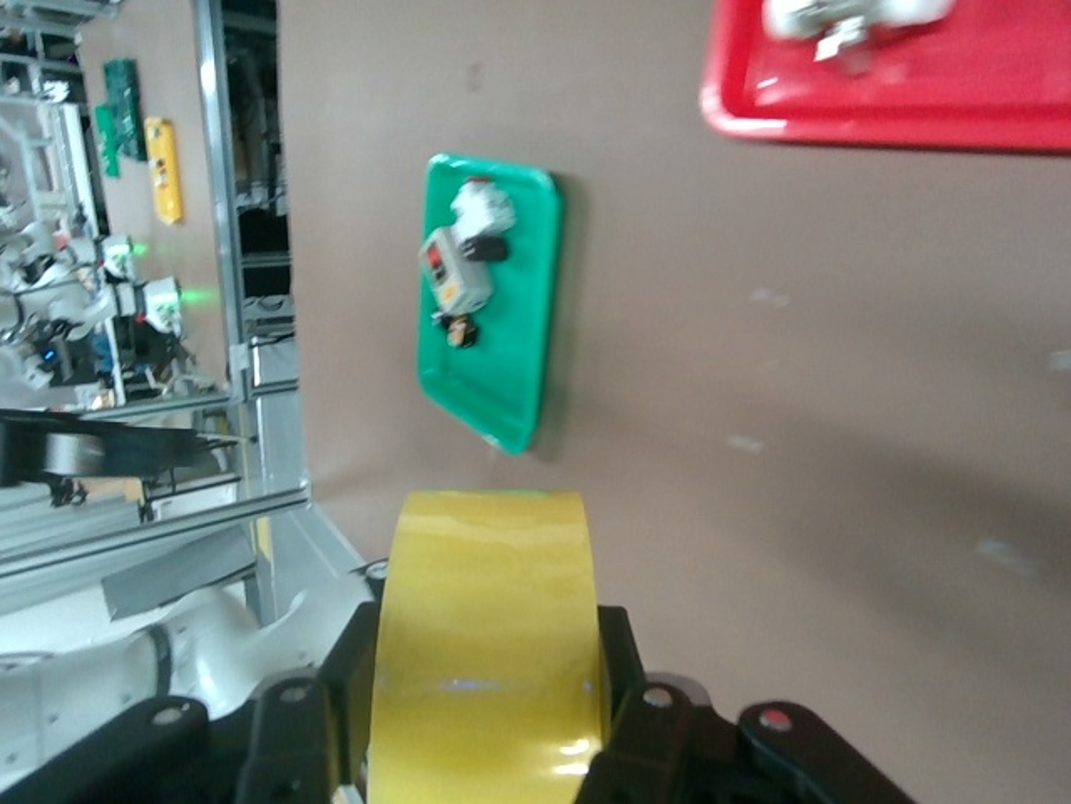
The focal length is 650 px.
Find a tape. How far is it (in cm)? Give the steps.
Position in the image: (489, 707)
Endpoints: (377, 648), (598, 648)
Apparent size = 598 - 377 = 221 px
Actual size ≈ 4.6 cm
Depth = focal length * actual size / apparent size = 650 * 4.6 / 221 = 13.5 cm
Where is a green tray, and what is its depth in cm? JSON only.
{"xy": [489, 384], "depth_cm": 85.4}
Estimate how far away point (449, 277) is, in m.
0.80
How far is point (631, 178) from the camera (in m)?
0.62
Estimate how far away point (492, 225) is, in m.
0.75
